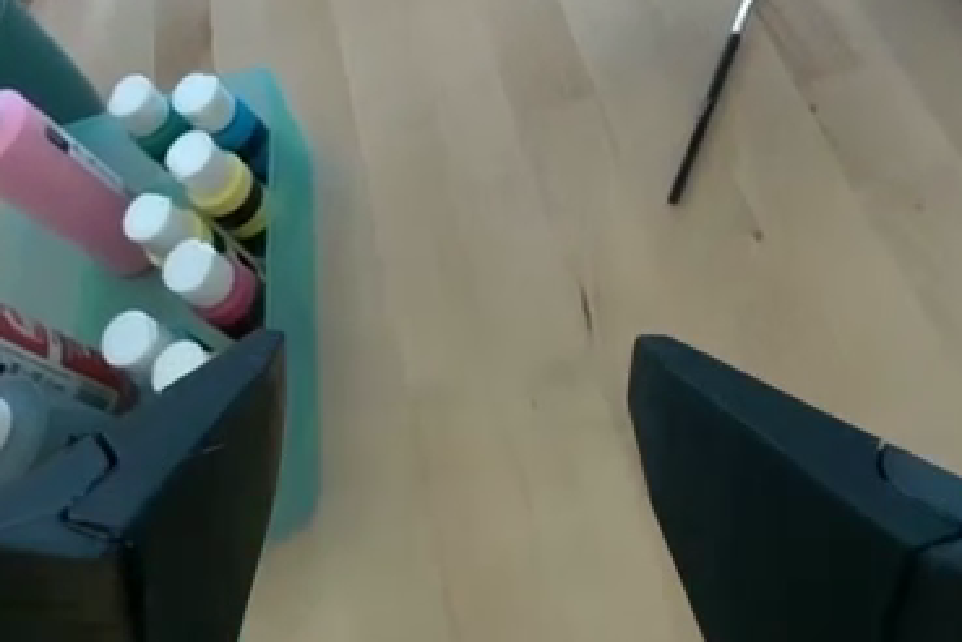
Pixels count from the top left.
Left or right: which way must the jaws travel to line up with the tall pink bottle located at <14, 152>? left
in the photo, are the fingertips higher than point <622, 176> no
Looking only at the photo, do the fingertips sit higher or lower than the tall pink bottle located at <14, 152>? lower
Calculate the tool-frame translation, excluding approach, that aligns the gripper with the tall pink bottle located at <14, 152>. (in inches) 7.7 inches left, then 2.2 inches down
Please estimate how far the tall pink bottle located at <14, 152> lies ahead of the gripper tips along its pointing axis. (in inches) 12.4 inches
